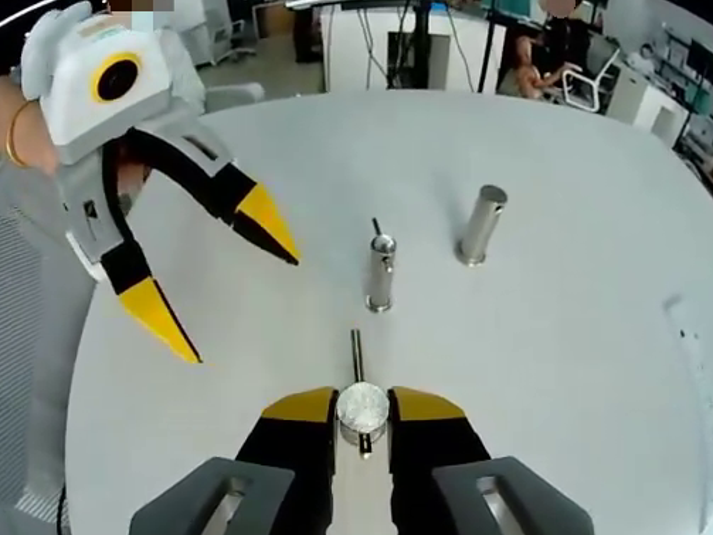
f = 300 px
Input: Between the spot at (472, 392) and the spot at (258, 476), which is further from where the shot was taken?
Options: the spot at (472, 392) | the spot at (258, 476)
Output: the spot at (472, 392)
Input: Which is the far one, the spot at (467, 41) or the spot at (291, 278)?
Options: the spot at (291, 278) | the spot at (467, 41)
Output: the spot at (467, 41)
Input: Give me the depth of the spot at (533, 54).
Options: 1.419 m | 0.881 m
Output: 1.419 m
Input: what is distance of the spot at (287, 64) to the camera
Options: 2.792 m | 3.969 m
Output: 2.792 m
